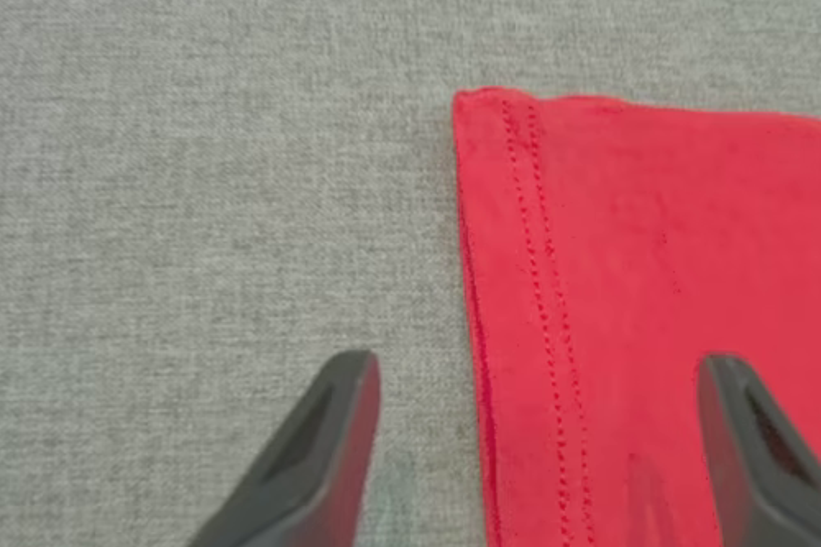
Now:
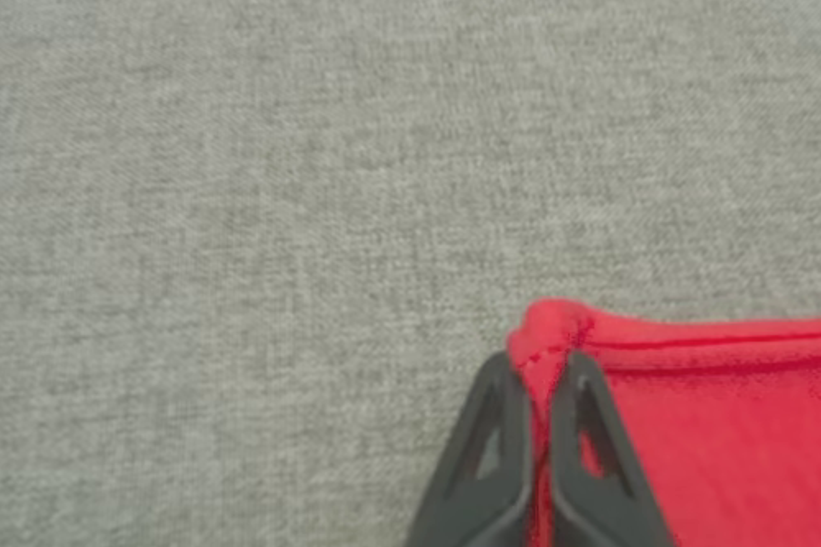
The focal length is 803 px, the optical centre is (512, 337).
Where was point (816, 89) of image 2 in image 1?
out of view
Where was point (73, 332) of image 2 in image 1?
[185, 53]
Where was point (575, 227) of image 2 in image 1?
[509, 25]
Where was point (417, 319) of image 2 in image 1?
[404, 69]
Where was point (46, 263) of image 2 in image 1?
[165, 9]
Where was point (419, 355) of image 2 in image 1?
[404, 90]
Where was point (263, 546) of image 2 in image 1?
[307, 183]
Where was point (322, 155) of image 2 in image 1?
out of view
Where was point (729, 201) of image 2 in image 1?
[610, 20]
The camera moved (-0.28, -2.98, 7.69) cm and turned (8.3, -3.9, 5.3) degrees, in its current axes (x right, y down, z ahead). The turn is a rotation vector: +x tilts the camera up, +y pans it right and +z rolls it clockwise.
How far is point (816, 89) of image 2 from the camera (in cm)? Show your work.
Match in image 1: out of view, so can't triangulate
Depth by eye ≈ 14.0 cm
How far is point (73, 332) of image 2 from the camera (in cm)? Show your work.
Match in image 1: (185, 53)
Lens distortion: small
Without the rotation = (185, 53) rotated by (-8.3, 3.9, -5.3) degrees = (240, 210)
Disparity in x = 240 - 73 = 167 px
Pixels from centre = 240 - 512 = -272 px
Depth = (focal length * move right - pixels from centre * move ahead) / disparity = (803 * (-0.28) - (-272) * 7.69) / 167 = (-224.84 - (-2091.68)) / 167 = 1866.84 / 167 = 11.2 cm
